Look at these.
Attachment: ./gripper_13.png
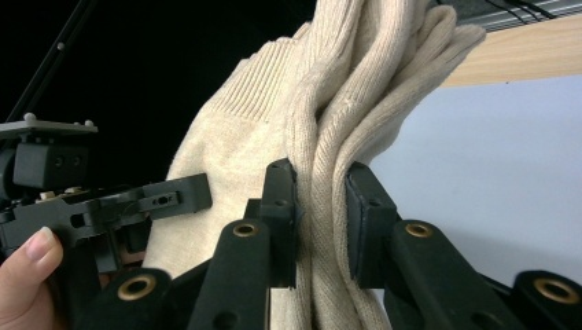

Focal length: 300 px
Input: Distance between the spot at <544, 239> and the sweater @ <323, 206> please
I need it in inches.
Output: They're about 11.4 inches apart.
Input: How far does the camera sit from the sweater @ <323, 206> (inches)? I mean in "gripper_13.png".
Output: I'd estimate 3.6 inches.
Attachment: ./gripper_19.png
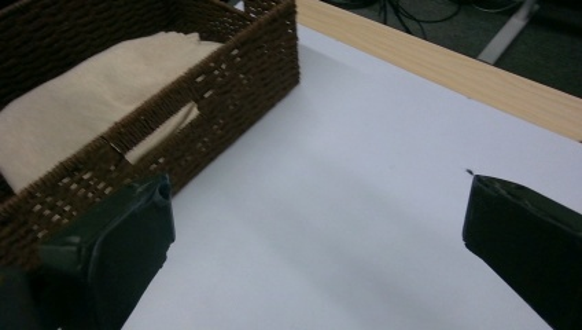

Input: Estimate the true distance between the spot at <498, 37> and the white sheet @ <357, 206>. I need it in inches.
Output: About 57.4 inches.
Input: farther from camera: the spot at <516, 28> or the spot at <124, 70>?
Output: The spot at <516, 28> is the farther one.
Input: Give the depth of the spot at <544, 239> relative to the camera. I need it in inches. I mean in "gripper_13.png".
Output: Its depth is about 10.7 inches.
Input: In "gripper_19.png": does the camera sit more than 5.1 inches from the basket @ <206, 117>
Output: yes
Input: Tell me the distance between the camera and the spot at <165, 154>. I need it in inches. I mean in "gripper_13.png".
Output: Looks like 46.6 inches.
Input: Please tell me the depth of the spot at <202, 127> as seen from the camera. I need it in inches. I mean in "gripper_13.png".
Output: Somewhere near 7.8 inches.
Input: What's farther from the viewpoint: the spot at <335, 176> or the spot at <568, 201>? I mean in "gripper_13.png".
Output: The spot at <568, 201> is farther.
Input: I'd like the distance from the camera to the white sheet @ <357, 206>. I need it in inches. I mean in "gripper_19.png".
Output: 12.0 inches from the camera.
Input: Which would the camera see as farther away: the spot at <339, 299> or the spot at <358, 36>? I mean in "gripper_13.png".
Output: The spot at <358, 36> is deeper.
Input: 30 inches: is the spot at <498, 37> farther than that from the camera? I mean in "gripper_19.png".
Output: yes
